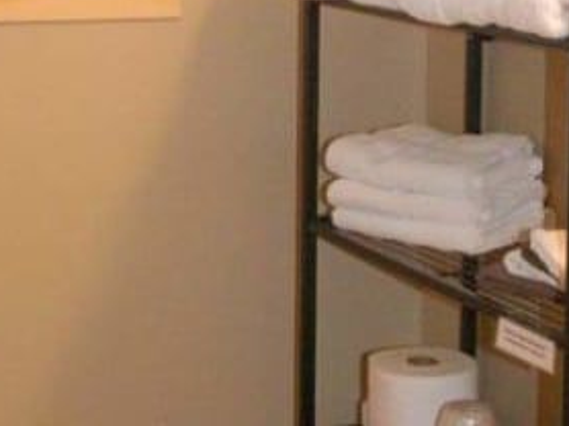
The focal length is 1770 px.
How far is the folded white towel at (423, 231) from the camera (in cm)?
273.2
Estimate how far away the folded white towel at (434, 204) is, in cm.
275.4
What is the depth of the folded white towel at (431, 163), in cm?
280.1
